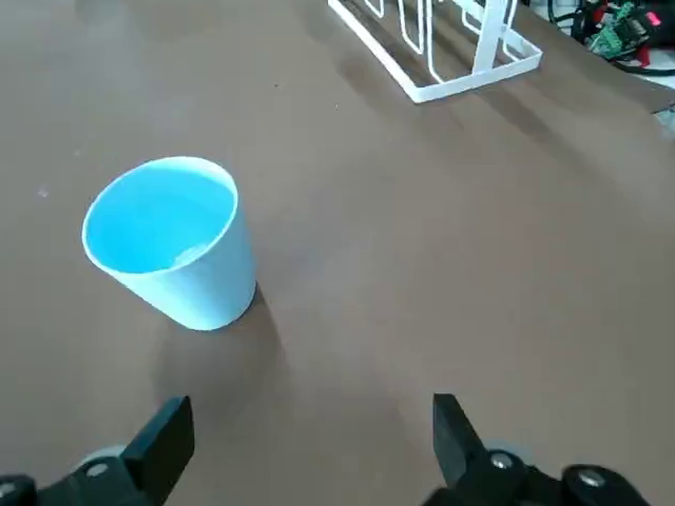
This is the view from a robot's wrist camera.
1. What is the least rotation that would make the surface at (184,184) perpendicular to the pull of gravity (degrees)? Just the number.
86
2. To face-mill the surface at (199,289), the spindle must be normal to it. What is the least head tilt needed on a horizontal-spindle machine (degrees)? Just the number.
8
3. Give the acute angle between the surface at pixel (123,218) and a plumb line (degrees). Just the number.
6
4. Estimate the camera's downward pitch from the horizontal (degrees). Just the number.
55
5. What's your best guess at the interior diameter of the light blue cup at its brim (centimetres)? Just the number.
7
